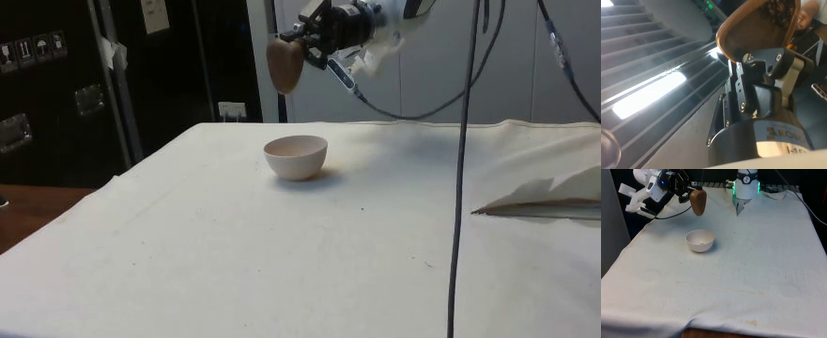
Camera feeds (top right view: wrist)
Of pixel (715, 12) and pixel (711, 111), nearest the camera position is pixel (711, 111).
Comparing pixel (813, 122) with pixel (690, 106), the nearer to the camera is pixel (813, 122).
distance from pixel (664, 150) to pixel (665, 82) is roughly 0.81 meters
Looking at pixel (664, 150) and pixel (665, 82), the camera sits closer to pixel (664, 150).
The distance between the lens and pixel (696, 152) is 2.21 meters.
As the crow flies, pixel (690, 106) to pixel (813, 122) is 1.40 meters.
